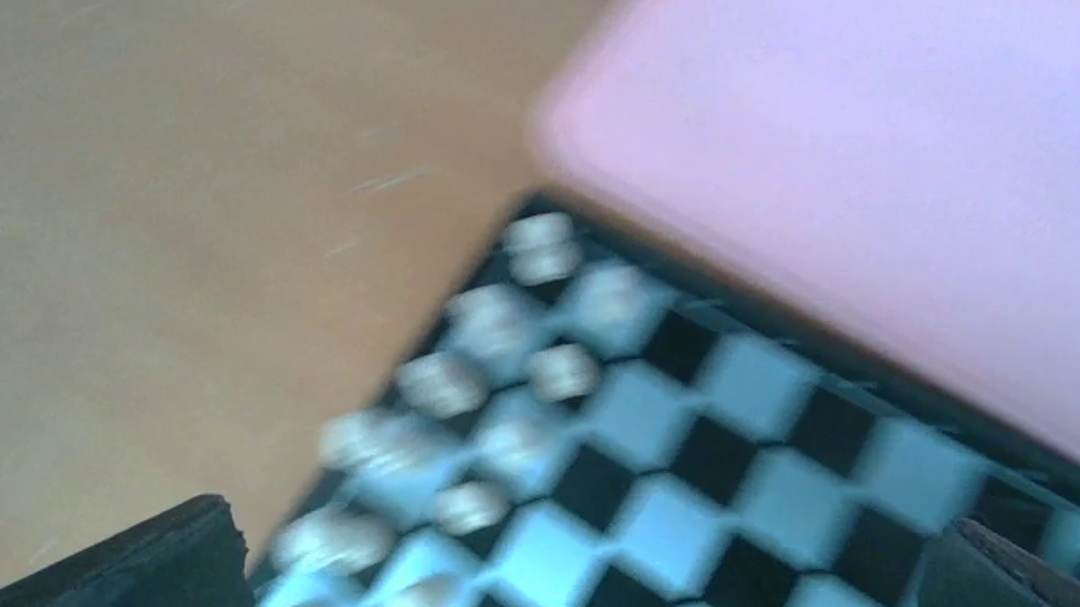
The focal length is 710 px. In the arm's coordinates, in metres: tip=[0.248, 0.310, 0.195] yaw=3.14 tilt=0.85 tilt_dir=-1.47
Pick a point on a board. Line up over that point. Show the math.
Board: at (723, 593)
Spot straight below the gripper: (645, 580)
Error right in the image ≈ 0.027 m
Error up in the image ≈ -0.004 m
Image right, in the arm's axes = (cos(yaw), sin(yaw)) = (cos(3.14), sin(3.14)) = (-1.000, 0.002)
Image up, in the arm's axes = (-sin(yaw), cos(yaw)) = (-0.002, -1.000)
Move = error right × image right + error up × image up = 0.027 × (-1.000, 0.002) + (-0.004) × (-0.002, -1.000) = (-0.027, 0.004) m
New position = tip + move = (0.248, 0.310) + (-0.027, 0.004) = (0.221, 0.314) m
Length of the move = √((-0.027)² + 0.004²) = 0.027 m
Lined up already (within 0.02 m)? 0.027 ≥ 0.02, so no
